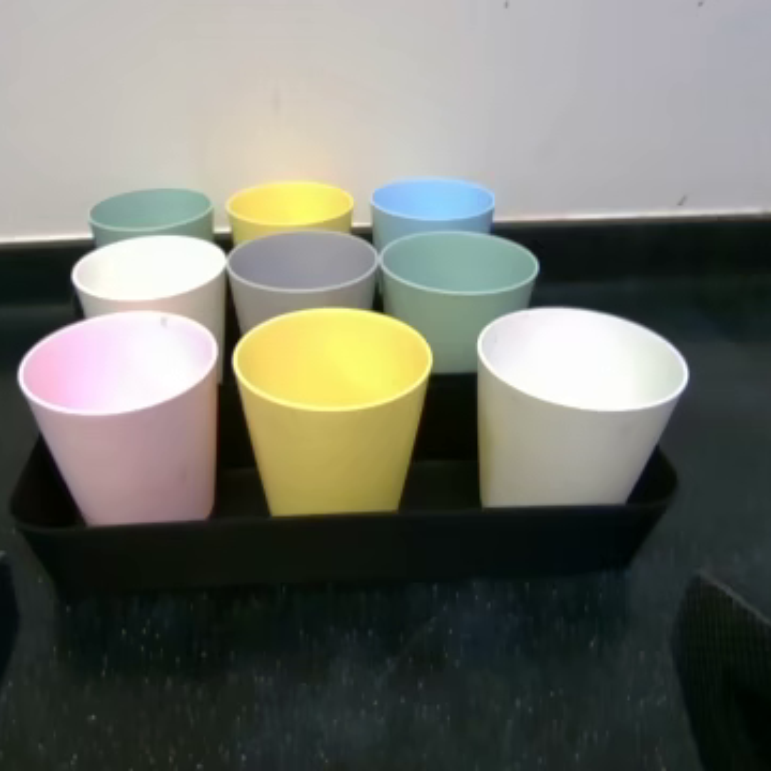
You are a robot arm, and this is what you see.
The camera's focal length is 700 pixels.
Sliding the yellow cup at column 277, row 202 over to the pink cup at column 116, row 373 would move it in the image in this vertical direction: down.
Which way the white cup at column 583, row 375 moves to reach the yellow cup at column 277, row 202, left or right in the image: left.
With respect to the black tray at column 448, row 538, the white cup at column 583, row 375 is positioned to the right in the frame.
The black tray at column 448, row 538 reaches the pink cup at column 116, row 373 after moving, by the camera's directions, 13.6 centimetres to the left, 6.4 centimetres up and 3.0 centimetres forward.
